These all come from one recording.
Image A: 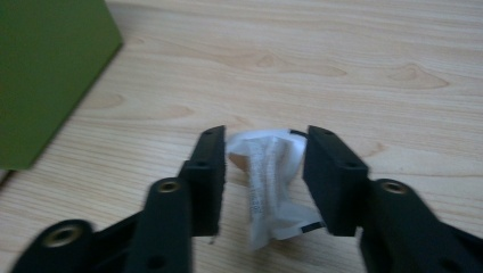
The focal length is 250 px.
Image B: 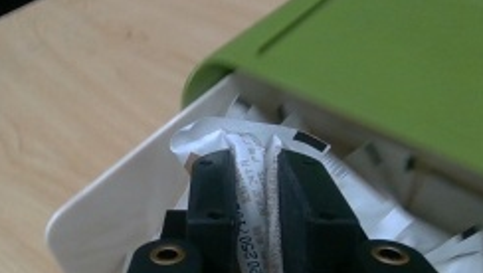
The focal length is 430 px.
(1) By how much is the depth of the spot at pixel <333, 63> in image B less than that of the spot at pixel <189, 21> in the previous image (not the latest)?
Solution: 5.5 centimeters
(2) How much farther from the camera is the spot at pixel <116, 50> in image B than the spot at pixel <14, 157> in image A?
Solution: 27.2 centimeters
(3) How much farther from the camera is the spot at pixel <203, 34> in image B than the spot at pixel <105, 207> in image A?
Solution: 29.2 centimeters
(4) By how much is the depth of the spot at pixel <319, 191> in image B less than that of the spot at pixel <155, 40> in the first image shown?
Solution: 11.9 centimeters
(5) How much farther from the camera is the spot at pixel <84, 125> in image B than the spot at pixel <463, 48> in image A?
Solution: 14.2 centimeters
